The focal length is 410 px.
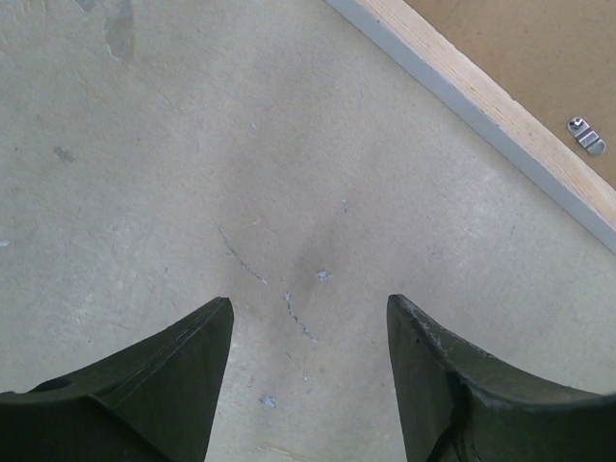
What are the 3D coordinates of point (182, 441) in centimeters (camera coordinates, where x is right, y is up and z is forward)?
(-2.9, -4.9, 9.8)

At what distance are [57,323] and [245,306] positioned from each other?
0.091 metres

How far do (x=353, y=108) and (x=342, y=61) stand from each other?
0.077 ft

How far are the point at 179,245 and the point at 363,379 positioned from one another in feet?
0.378

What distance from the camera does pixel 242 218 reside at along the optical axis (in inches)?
8.12

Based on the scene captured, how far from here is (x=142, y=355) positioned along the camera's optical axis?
91 mm

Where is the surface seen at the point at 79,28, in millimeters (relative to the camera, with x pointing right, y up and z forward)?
(-107, 95, 199)

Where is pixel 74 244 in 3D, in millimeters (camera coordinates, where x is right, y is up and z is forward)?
(-112, -7, 205)

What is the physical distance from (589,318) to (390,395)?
0.117m

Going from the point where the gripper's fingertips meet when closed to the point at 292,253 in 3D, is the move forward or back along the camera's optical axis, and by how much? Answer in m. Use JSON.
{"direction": "forward", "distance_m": 0.060}

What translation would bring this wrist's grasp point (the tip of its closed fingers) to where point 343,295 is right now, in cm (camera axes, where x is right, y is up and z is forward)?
(1.7, -0.6, 6.2)

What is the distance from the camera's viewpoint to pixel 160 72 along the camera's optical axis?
0.660ft

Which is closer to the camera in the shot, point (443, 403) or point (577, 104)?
point (443, 403)

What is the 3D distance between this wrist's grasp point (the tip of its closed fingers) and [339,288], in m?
0.063

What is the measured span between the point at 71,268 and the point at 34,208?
3.3cm

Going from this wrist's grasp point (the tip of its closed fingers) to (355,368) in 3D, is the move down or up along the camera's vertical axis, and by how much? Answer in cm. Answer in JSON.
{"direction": "down", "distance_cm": 4.5}

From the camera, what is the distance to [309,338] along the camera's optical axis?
0.691 ft

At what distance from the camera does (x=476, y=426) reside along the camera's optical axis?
0.200 ft

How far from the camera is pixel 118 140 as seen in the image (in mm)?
202

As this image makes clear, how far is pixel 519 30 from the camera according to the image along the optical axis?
0.204 m

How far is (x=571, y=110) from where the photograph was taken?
0.203 meters

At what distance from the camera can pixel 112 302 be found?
8.14 inches

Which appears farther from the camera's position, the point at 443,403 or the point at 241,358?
the point at 241,358

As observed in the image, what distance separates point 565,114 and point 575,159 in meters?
0.026

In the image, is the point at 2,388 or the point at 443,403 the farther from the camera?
the point at 2,388
